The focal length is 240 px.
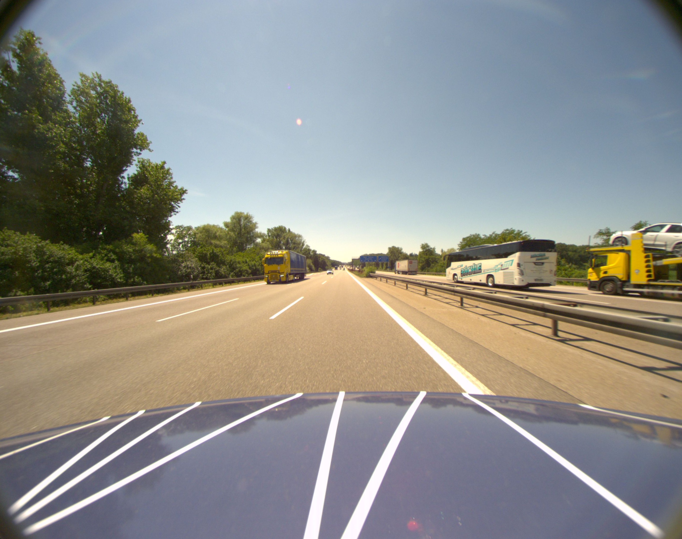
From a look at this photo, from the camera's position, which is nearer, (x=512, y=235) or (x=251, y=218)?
(x=512, y=235)

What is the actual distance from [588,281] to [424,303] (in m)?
10.4

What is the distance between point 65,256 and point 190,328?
13.8m

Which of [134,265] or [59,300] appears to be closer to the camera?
[59,300]

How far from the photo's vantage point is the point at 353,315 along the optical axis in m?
8.40

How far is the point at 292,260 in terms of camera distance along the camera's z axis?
31.9 metres

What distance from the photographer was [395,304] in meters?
10.7

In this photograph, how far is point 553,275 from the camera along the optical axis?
13.4 meters

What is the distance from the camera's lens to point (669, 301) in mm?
12418

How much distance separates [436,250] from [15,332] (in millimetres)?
78603

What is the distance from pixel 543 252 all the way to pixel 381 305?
1088 cm

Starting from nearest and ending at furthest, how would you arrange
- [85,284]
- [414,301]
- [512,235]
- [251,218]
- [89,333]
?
[89,333] → [414,301] → [85,284] → [512,235] → [251,218]

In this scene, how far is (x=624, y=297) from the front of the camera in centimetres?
1406

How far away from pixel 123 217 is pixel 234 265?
1431 cm

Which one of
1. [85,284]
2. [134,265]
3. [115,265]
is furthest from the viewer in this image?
[134,265]

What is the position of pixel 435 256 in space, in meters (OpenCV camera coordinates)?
(28.44, -4.92, 73.56)

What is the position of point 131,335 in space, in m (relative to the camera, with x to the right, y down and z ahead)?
(-5.79, 1.74, 6.57)

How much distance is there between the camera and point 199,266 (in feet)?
85.5

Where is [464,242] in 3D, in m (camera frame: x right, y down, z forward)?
(29.98, -7.26, 58.87)

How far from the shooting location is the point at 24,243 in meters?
12.5

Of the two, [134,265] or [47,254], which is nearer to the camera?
[47,254]

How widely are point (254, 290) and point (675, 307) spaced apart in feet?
78.7

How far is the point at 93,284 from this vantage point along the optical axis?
16.4m
